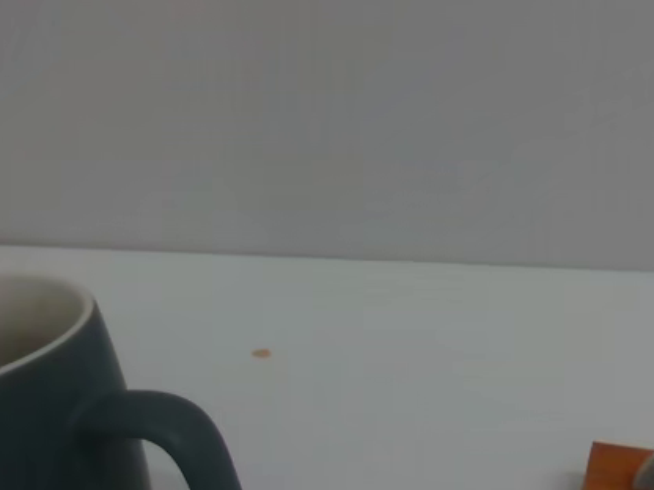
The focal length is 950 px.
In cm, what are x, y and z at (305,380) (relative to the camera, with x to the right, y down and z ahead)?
(-0.9, 5.5, 38.8)

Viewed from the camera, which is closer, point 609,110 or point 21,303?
point 21,303

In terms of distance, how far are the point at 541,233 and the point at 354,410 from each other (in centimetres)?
16.1

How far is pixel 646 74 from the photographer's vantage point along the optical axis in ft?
1.40

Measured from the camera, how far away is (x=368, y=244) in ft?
1.65

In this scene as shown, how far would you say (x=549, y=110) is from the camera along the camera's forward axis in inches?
17.53

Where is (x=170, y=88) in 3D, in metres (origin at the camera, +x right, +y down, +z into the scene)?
(-0.081, -0.081, 0.500)

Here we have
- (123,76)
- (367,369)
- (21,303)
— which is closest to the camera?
(21,303)

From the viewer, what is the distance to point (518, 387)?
0.37m

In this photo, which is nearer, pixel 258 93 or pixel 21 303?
pixel 21 303

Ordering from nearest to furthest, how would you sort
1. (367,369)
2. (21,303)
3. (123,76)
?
(21,303) < (367,369) < (123,76)

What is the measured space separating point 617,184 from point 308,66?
0.16m

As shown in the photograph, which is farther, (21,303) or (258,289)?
(258,289)

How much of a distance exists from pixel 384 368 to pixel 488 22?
6.63 inches

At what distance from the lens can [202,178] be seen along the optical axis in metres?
0.52

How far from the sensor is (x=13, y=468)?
0.22m

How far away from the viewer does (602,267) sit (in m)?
0.47

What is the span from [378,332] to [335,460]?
0.337ft

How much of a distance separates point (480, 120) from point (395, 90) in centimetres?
4.4

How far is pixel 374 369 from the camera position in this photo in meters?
0.39

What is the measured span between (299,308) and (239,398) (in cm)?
8.5

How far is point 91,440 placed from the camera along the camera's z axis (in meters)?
0.23

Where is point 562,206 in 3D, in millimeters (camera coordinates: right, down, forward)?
(115, -19, 463)
